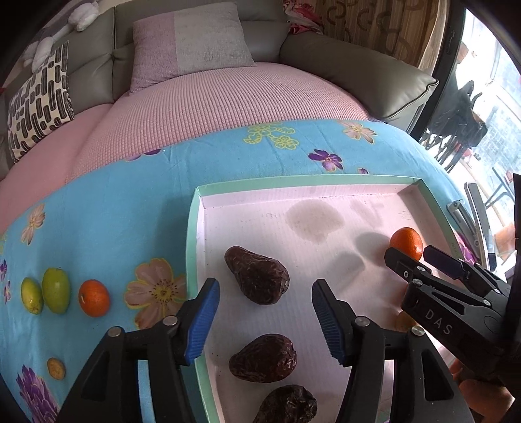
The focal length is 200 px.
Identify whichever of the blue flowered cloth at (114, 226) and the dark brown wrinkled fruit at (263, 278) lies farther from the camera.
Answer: the blue flowered cloth
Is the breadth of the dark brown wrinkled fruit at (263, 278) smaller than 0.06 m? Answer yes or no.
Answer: yes
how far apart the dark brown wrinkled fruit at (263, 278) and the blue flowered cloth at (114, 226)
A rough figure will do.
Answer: about 18 cm
